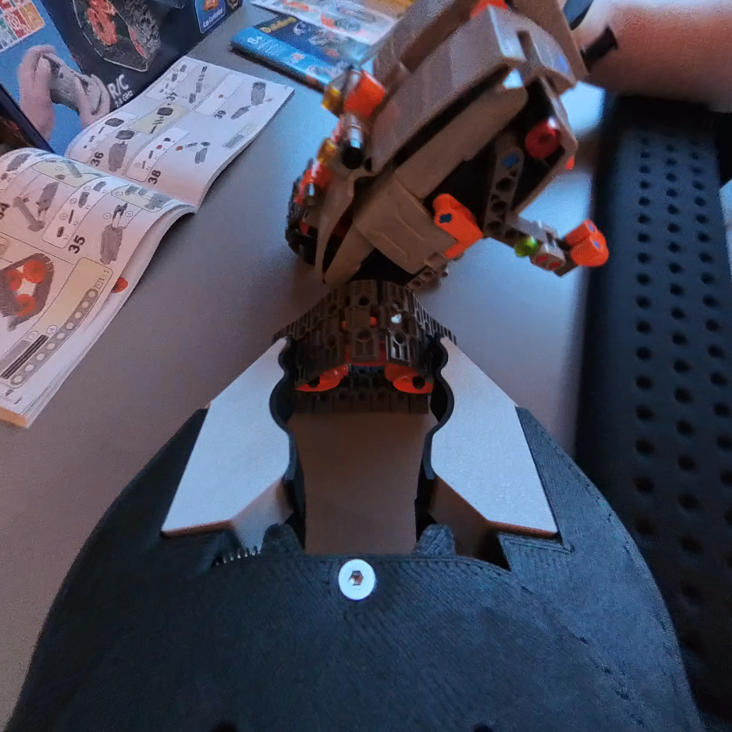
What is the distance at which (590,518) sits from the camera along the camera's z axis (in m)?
0.06

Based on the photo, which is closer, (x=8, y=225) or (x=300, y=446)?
(x=300, y=446)

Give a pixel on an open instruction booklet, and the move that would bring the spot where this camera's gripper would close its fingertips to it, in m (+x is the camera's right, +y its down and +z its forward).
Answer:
(130, 166), offset (-0.191, -0.148, 0.097)

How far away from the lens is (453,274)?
24.1cm

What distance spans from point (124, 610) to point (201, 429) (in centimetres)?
4.1

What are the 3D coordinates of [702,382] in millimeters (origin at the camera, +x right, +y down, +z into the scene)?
(215, 10, 196)

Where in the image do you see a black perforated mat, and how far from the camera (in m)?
(665,317), 0.213 m

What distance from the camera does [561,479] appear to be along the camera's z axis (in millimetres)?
70

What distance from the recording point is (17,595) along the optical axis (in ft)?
0.48

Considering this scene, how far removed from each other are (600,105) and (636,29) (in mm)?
88

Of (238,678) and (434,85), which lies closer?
(238,678)

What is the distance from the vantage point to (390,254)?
127 millimetres

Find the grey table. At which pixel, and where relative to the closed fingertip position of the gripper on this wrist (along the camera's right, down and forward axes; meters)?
(222, 300), offset (-0.101, -0.032, 0.065)

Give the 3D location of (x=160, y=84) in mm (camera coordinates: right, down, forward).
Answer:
(-201, -275, 300)

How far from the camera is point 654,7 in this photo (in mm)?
257

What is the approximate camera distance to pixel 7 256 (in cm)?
20.7

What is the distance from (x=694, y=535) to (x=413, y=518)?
146mm

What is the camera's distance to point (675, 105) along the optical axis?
31.6 cm

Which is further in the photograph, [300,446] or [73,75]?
[73,75]

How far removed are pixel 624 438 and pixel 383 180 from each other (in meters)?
0.19
